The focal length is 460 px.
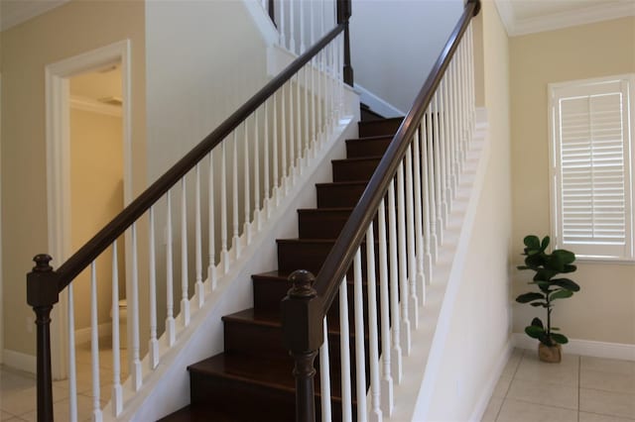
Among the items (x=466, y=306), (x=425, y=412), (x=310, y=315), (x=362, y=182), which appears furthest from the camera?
(x=362, y=182)

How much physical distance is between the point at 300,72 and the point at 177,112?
0.94m

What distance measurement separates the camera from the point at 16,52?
3586 mm

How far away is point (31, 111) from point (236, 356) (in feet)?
8.56

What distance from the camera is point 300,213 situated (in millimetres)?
3018

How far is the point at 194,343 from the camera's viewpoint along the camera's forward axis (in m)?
2.20

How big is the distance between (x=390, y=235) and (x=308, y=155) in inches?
68.1

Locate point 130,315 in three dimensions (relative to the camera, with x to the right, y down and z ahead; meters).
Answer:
(-0.97, 0.55, 2.38)

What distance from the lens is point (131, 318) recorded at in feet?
7.18

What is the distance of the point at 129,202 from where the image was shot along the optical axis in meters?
2.71

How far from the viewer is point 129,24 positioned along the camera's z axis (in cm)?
278

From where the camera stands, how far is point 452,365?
2051 millimetres

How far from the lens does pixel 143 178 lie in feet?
8.75

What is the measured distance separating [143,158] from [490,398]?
257 centimetres

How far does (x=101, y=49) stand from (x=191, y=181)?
3.46 ft

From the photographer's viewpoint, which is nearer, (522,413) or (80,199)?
(522,413)

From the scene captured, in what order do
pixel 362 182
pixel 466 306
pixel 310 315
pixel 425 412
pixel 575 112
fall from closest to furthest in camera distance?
pixel 310 315
pixel 425 412
pixel 466 306
pixel 362 182
pixel 575 112

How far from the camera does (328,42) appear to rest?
354 cm

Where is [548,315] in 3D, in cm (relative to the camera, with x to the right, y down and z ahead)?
(175, 79, 346)

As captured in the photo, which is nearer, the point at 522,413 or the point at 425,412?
the point at 425,412

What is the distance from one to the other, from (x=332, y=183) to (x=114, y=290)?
1671mm

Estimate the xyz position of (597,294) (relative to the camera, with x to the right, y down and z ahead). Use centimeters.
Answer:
(223, 67, 362)

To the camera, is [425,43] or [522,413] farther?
[425,43]
